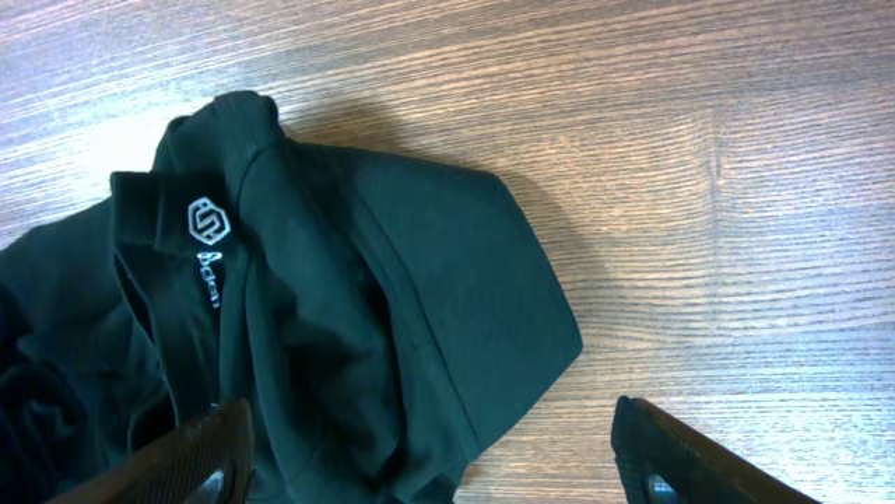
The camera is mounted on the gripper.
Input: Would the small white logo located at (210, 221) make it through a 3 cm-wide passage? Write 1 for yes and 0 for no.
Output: 1
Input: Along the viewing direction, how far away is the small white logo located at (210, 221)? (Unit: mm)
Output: Looks like 186 mm.
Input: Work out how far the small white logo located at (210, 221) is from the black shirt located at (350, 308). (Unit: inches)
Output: Close to 2.7 in.
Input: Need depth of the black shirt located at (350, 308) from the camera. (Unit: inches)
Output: Looks like 7.5 in.
